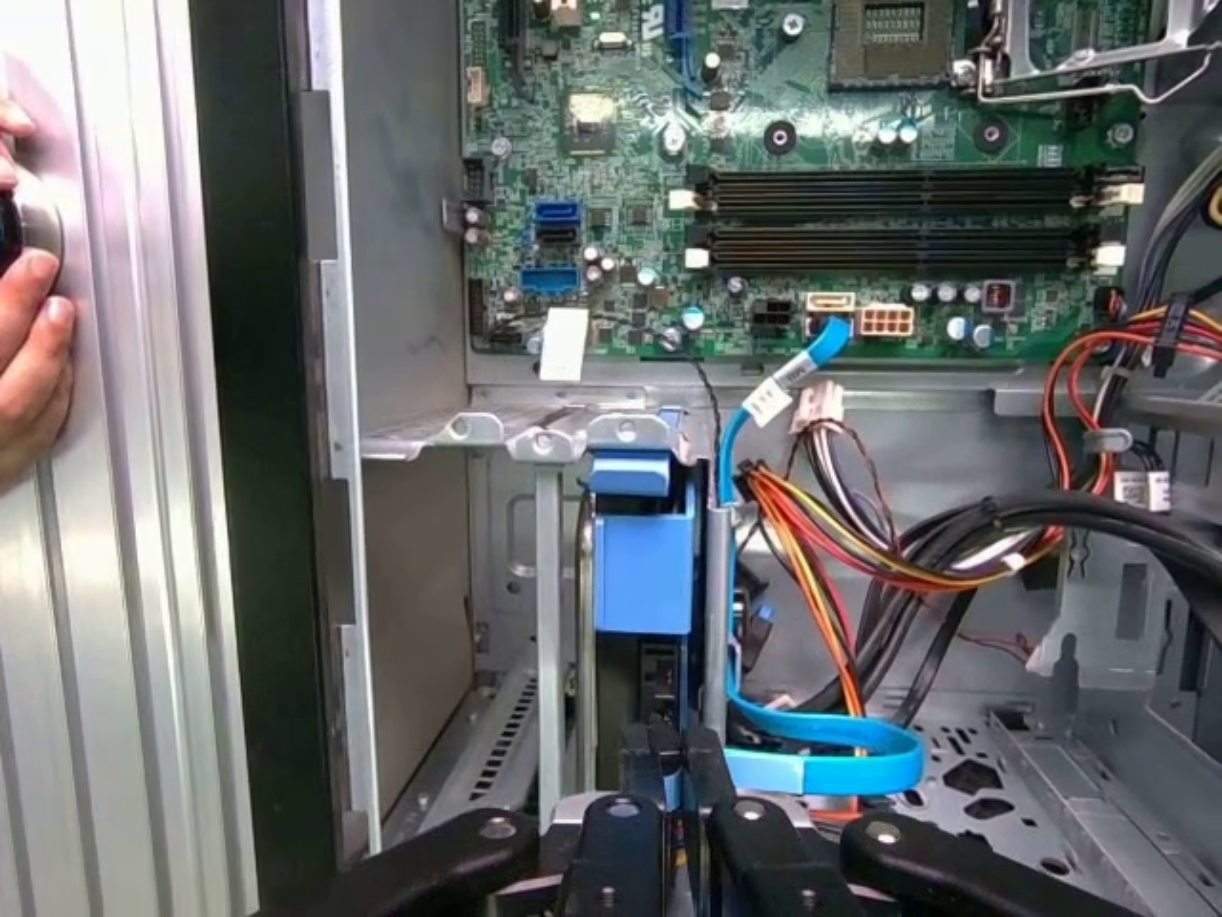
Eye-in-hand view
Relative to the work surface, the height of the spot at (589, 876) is 228 mm.
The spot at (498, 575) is 0 mm above the work surface.
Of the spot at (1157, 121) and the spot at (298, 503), the spot at (1157, 121) is lower.
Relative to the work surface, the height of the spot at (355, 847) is 164 mm.
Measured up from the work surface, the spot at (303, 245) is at 167 mm.
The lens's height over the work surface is 311 mm.
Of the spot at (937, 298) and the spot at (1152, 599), the spot at (1152, 599) is higher.
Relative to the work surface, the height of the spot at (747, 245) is 19 mm.
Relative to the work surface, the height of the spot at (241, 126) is 170 mm.
